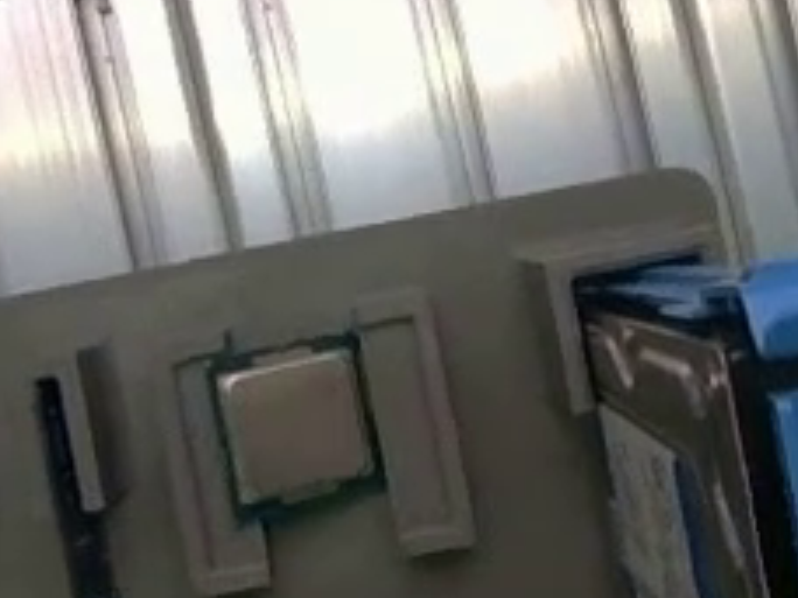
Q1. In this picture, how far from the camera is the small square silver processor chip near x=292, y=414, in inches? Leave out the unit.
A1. 12.4

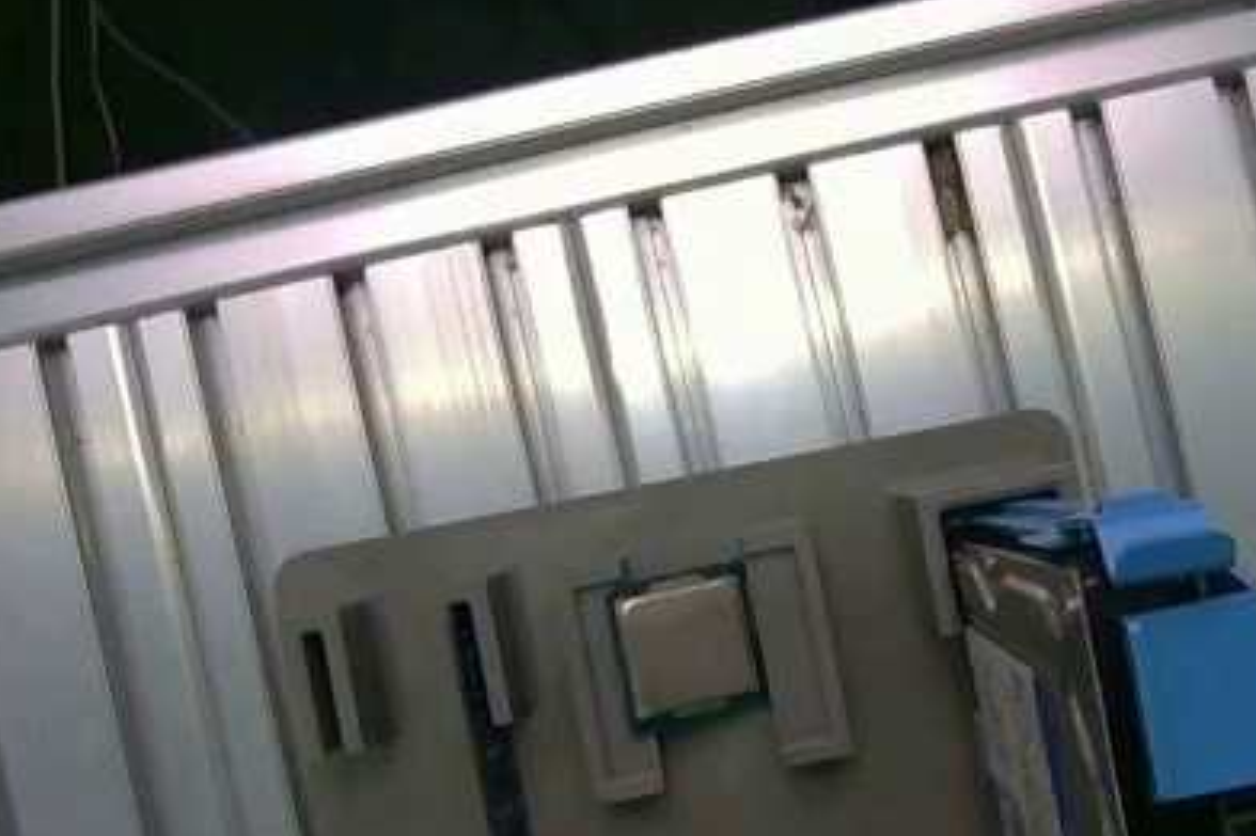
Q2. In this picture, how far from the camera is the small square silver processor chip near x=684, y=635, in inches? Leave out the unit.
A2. 12.5

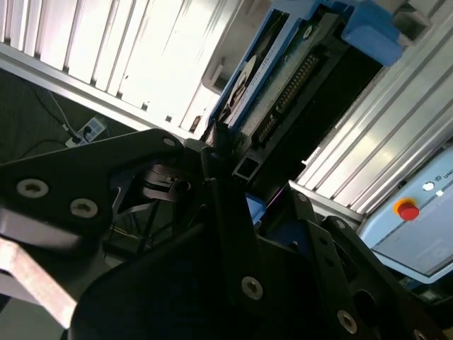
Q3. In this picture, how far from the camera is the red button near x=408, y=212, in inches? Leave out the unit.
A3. 17.9

